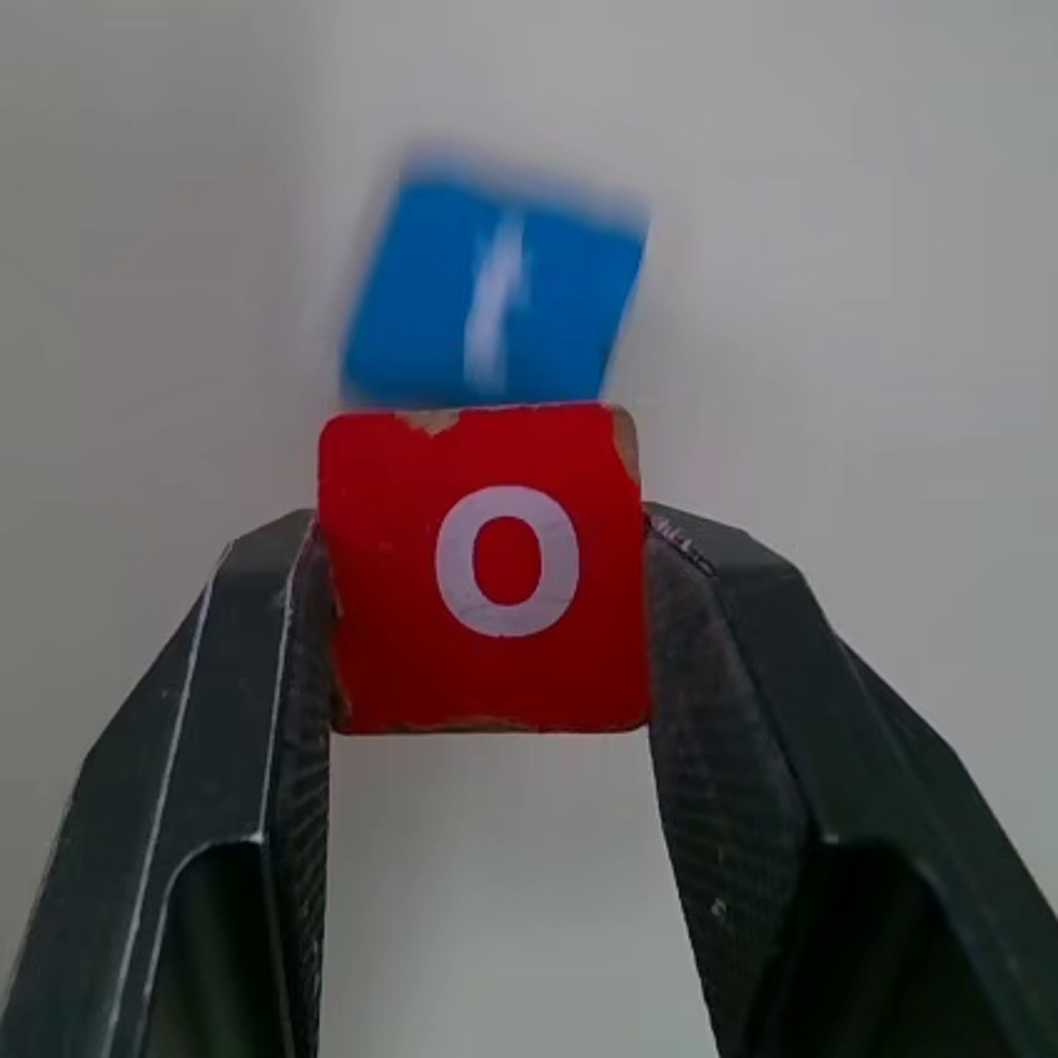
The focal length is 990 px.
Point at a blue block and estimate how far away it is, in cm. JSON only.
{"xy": [495, 295], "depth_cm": 11.5}
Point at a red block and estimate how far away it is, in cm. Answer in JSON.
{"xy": [485, 527], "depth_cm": 9.4}
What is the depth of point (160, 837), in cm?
5.9
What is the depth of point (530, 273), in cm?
11.6
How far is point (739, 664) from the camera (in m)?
0.068
